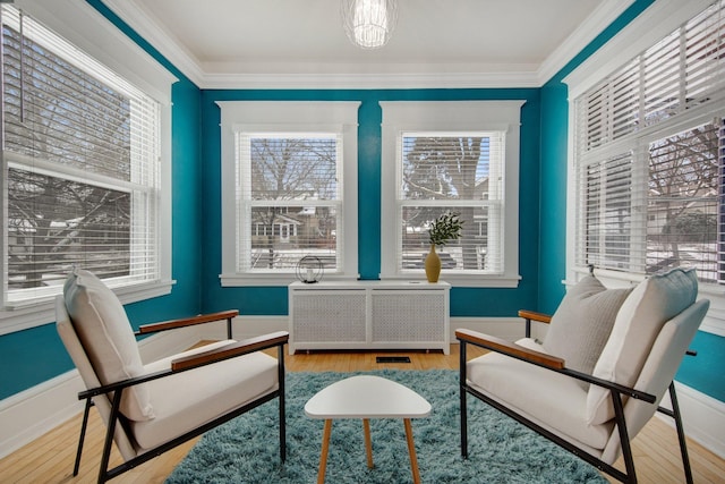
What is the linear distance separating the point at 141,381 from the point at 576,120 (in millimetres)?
3537

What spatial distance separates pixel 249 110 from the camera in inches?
135

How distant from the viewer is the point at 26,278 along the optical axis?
1.79m

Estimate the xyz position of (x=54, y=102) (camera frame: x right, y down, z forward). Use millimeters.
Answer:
(-1803, -817, 1919)

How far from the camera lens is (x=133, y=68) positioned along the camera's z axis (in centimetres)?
252

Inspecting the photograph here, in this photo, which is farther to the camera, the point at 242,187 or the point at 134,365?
the point at 242,187

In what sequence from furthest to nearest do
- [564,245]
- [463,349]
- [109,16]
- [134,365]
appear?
[564,245]
[109,16]
[463,349]
[134,365]

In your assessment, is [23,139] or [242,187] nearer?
[23,139]

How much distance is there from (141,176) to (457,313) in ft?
10.6

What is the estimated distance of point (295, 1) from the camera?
2.49m

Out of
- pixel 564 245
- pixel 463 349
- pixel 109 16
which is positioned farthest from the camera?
pixel 564 245

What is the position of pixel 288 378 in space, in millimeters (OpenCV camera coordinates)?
(-572, 1048, 2523)

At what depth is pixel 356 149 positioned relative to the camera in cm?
343

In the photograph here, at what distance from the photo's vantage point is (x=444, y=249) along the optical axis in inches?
138

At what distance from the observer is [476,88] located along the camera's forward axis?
134 inches

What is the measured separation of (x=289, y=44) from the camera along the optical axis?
10.0ft

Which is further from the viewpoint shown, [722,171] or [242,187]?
[242,187]

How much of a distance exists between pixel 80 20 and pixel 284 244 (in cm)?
224

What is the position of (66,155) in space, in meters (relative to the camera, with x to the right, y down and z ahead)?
(-1.82, -0.53, 2.01)

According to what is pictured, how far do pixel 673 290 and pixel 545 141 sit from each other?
263 centimetres

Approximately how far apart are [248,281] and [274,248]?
0.44m

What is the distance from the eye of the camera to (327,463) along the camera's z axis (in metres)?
1.55

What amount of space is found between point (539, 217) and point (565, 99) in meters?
1.14
